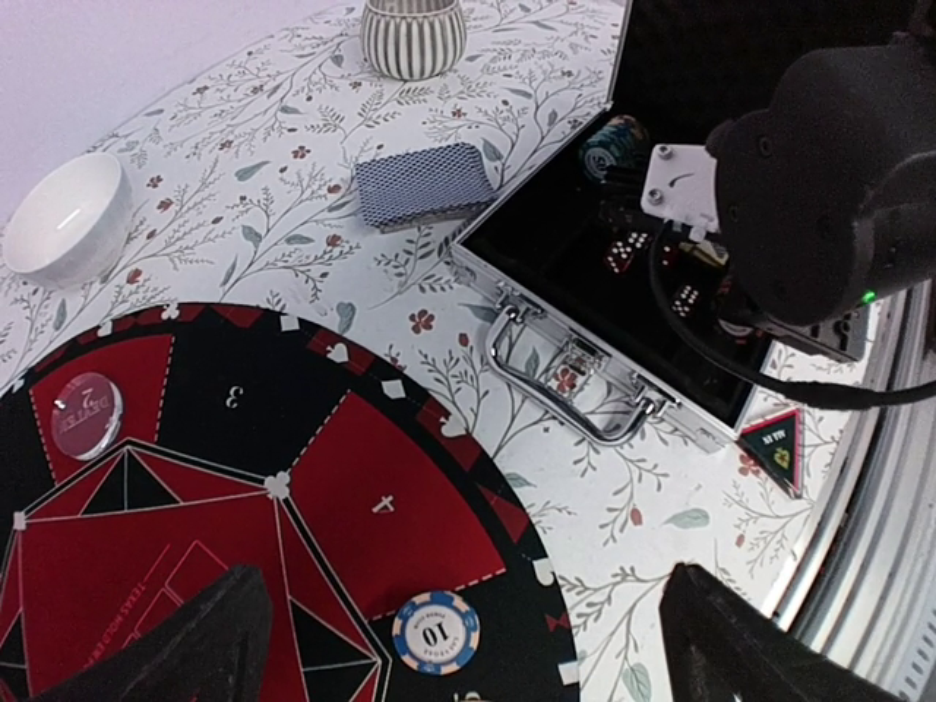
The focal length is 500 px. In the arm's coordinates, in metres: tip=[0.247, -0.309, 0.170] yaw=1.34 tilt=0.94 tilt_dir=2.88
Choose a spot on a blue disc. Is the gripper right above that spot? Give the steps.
Blue disc: pixel (436, 628)
Spot straight below the gripper: (455, 595)
Offset right in the image: about -0.009 m
Offset up in the image: about -0.015 m
Image right, in the arm's axes = (cos(yaw), sin(yaw)) = (cos(1.34), sin(1.34)) = (0.229, 0.973)
Image up, in the arm's axes = (-sin(yaw), cos(yaw)) = (-0.973, 0.229)
Move = offset right * image right + offset up * image up = -0.009 * (0.229, 0.973) + (-0.015) * (-0.973, 0.229) = (0.013, -0.012) m
Goal = tip + move = (0.247, -0.309) + (0.013, -0.012) = (0.260, -0.321) m
Distance to move = sqrt(0.013^2 + (-0.012)^2) = 0.018 m
Lined up (within 0.02 m)? 0.018 < 0.02, so yes
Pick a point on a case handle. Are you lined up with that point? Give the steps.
Case handle: pixel (619, 435)
Spot straight below the gripper: (455, 595)
Offset right in the image: about 0.093 m
Offset up in the image: about 0.086 m
Image right, in the arm's axes = (cos(yaw), sin(yaw)) = (cos(1.34), sin(1.34)) = (0.229, 0.973)
Image up, in the arm's axes = (-sin(yaw), cos(yaw)) = (-0.973, 0.229)
Move = offset right * image right + offset up * image up = 0.093 * (0.229, 0.973) + 0.086 * (-0.973, 0.229) = (-0.062, 0.110) m
Goal = tip + move = (0.247, -0.309) + (-0.062, 0.110) = (0.185, -0.199) m
Distance to move = sqrt((-0.062)^2 + 0.110^2) = 0.126 m
Lined up (within 0.02 m)? 0.126 >= 0.02, so no
